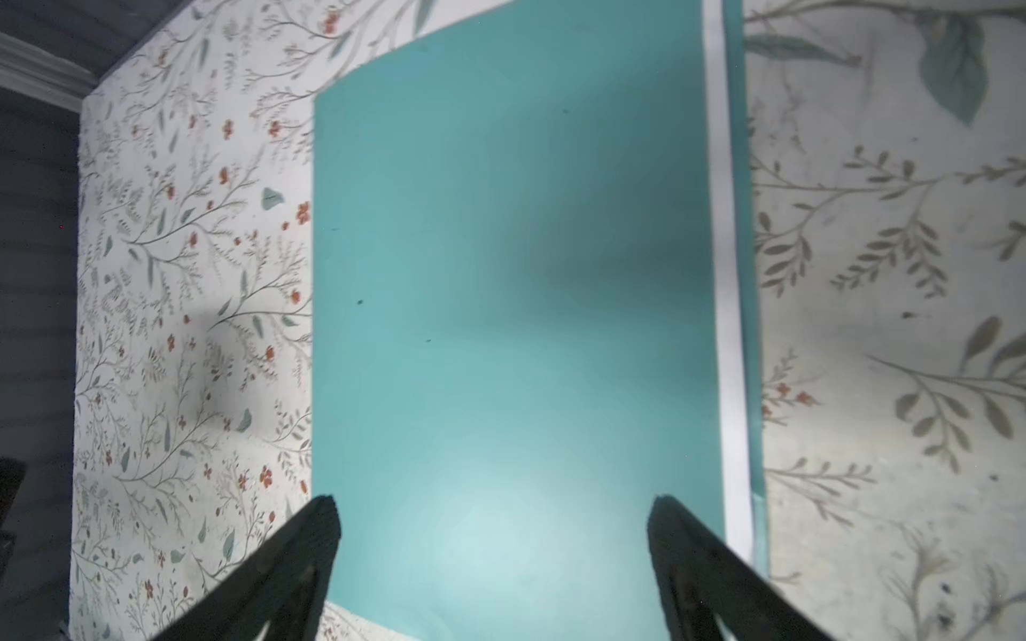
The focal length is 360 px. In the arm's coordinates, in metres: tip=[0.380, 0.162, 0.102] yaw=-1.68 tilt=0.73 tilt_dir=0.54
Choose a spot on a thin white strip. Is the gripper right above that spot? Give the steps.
Thin white strip: at (728, 334)
Going straight down, the gripper lands at: (577, 440)
Gap right in the picture ≈ 0.063 m
Gap up in the picture ≈ 0.046 m
Picture right, in the arm's axes = (cos(yaw), sin(yaw)) = (cos(-1.68), sin(-1.68)) = (-0.109, -0.994)
Picture up, in the arm's axes = (-sin(yaw), cos(yaw)) = (0.994, -0.109)
Move = gap right × picture right + gap up × picture up = 0.063 × (-0.109, -0.994) + 0.046 × (0.994, -0.109) = (0.039, -0.068) m
New position = tip + move = (0.380, 0.162) + (0.039, -0.068) = (0.419, 0.094) m
Distance to move = √(0.039² + (-0.068)²) = 0.078 m
Lined up (within 0.02 m)? 0.078 ≥ 0.02, so no
